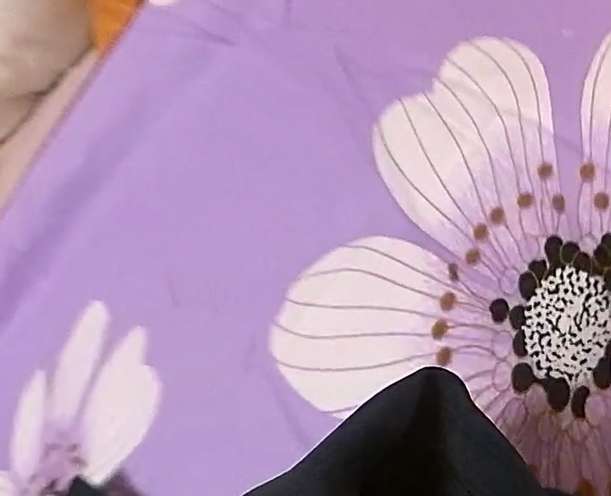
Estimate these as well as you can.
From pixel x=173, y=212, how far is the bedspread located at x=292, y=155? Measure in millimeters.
91 millimeters.
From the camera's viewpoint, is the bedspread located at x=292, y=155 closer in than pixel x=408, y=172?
No.
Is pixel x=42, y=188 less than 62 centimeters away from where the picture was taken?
Yes.
